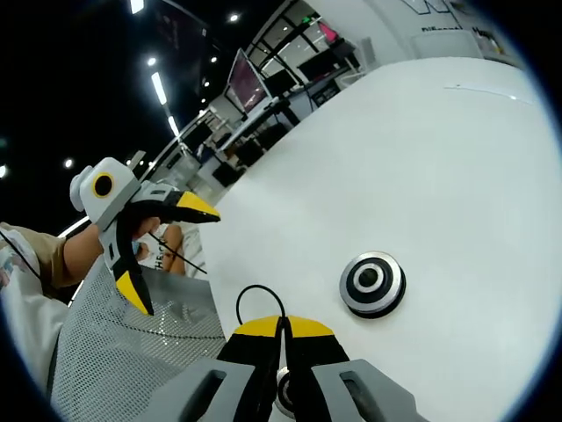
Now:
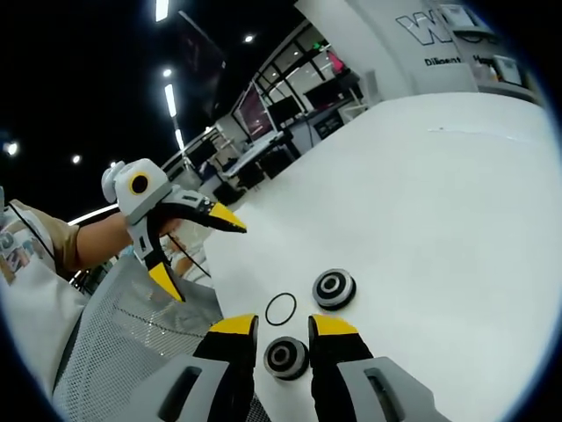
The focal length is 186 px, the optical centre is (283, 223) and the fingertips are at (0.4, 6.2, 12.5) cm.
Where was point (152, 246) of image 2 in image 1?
[119, 253]
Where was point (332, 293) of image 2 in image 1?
[373, 293]
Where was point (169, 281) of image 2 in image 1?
[135, 292]
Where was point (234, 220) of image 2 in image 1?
[205, 207]
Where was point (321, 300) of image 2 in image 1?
[355, 304]
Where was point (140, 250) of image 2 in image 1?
[110, 258]
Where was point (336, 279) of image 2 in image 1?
[378, 269]
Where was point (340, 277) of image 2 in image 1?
[383, 266]
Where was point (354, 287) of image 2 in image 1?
[403, 282]
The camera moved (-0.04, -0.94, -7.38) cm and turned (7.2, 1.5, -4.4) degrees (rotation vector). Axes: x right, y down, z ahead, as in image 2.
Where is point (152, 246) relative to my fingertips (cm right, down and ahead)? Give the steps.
In image 1: (119, 253)
Lens distortion: too large to triangulate
Depth by eye: about 17.2 cm
Right of the camera: about -14.9 cm
Down from the camera: about 2.6 cm
Offset = (right, down, depth) - fingertips = (-14.9, 2.6, 17.2) - (0.4, 6.2, 12.5) = (-15.3, -3.6, 4.7) cm
Is that point where the fingertips would close? no
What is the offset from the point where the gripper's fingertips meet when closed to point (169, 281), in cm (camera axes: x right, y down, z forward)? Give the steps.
In image 1: (135, 292)
Lens distortion: too large to triangulate
Depth by eye: about 14.9 cm
Right of the camera: about -10.9 cm
Down from the camera: about 5.6 cm
Offset = (right, down, depth) - fingertips = (-10.9, 5.6, 14.9) - (0.4, 6.2, 12.5) = (-11.3, -0.6, 2.4) cm
Is that point where the fingertips would close? no
